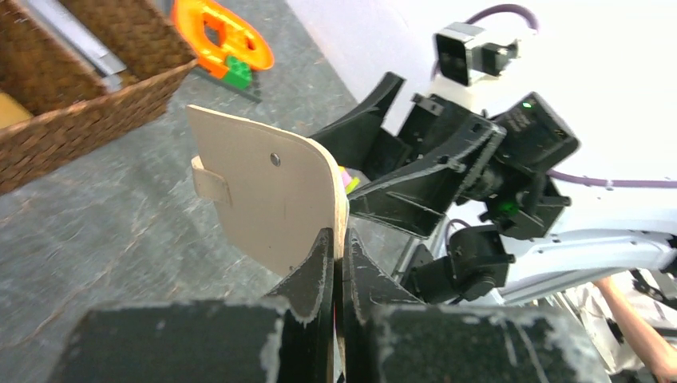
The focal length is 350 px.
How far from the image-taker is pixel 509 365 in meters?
0.03

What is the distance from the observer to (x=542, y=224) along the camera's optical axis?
14.29 inches

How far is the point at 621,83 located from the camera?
59.4 centimetres

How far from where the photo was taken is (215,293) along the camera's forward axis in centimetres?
30.0

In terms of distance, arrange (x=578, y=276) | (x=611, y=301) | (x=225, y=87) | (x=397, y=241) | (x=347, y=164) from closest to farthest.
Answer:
(x=347, y=164) < (x=225, y=87) < (x=397, y=241) < (x=578, y=276) < (x=611, y=301)

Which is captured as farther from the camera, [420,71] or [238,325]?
[420,71]

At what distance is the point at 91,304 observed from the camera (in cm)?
23.0

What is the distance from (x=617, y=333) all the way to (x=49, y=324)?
1.51m

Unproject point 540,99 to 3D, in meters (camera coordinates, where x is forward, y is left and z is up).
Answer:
(0.303, -0.173, 0.083)

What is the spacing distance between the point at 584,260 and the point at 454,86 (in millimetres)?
313

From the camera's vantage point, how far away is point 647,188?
0.38 metres

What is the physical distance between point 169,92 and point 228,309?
0.33 metres

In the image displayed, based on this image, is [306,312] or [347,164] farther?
[347,164]

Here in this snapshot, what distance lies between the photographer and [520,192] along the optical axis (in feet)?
1.14

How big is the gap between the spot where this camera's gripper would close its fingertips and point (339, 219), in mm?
17

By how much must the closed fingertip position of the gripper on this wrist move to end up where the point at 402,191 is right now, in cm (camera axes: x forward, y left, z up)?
(10.4, -4.5, 1.9)

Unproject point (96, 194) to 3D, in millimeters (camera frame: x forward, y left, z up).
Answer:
(266, 193, -1)

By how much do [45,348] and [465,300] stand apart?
0.45 metres

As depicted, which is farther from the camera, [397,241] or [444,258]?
[397,241]

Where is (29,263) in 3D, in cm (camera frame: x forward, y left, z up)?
(21.7, 19.9, -4.5)

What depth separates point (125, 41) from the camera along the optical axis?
326 millimetres

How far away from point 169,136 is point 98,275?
15.4cm

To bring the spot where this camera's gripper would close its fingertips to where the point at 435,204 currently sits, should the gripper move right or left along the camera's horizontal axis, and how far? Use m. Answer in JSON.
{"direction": "right", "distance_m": 0.073}

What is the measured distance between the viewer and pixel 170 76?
10.97 inches

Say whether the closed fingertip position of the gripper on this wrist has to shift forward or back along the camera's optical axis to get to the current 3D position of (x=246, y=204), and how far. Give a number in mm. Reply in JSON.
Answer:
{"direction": "forward", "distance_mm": 50}

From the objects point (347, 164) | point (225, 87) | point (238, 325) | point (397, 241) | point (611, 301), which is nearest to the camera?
point (238, 325)

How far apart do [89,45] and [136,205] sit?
0.515 ft
